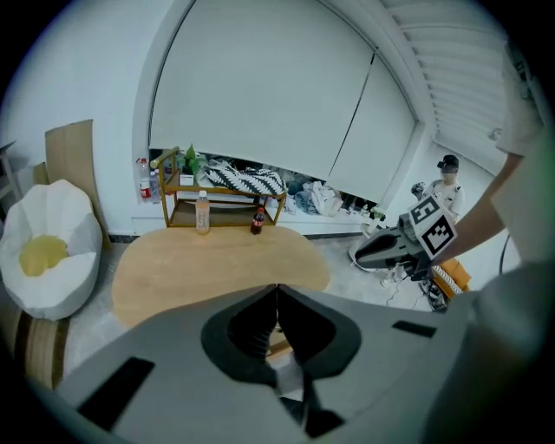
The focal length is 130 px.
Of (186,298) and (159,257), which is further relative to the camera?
(159,257)

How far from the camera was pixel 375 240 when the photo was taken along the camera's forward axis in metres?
0.259

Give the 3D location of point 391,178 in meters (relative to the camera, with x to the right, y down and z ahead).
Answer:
(2.229, -0.880, 2.041)

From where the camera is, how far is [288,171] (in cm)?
149.5

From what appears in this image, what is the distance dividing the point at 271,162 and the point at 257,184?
59.1cm

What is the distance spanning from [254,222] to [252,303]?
64.0 centimetres

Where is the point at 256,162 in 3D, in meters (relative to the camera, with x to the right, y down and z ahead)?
(-0.211, -0.569, 1.164)

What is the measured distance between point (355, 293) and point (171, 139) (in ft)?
7.131

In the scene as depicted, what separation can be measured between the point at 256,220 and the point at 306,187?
1.018 m

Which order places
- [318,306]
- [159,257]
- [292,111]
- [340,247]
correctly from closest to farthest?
[318,306] → [159,257] → [292,111] → [340,247]

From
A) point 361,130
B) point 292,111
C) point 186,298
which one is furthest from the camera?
point 361,130

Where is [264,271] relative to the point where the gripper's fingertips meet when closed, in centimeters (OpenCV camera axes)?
(-6.8, 16.5, 44.8)

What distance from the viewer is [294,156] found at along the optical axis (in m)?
1.153

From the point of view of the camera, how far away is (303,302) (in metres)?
0.076

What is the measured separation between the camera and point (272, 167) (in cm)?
125.1

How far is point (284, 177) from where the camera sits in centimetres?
152.8

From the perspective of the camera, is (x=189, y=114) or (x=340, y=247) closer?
(x=189, y=114)

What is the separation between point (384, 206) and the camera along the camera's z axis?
2.285 m

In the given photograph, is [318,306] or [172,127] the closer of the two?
[318,306]

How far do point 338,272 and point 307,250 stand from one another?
0.901m

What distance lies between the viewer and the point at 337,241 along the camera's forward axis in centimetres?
195.5

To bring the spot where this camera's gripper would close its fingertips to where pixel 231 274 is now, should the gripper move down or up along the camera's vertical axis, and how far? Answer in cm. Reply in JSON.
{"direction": "down", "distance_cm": 15.7}

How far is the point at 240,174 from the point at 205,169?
0.683ft

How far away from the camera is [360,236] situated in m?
2.369

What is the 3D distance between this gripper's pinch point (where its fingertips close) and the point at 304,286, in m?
0.510

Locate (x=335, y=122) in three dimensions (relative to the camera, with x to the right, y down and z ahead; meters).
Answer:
(0.568, -1.006, 1.067)

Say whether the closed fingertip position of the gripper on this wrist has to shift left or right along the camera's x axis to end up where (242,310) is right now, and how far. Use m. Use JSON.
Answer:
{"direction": "left", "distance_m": 0.029}
